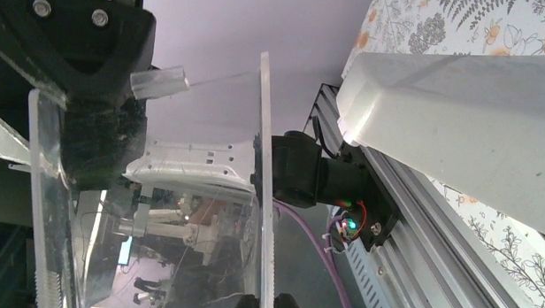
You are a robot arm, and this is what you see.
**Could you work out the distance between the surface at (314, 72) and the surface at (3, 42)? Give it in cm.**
They're about 66 cm apart.

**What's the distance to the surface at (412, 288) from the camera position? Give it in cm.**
That's 39 cm.

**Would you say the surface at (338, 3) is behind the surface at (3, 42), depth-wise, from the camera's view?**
Yes

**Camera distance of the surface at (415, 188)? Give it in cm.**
Looks like 43 cm.

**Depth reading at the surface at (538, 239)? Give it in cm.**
Somewhere near 21 cm.

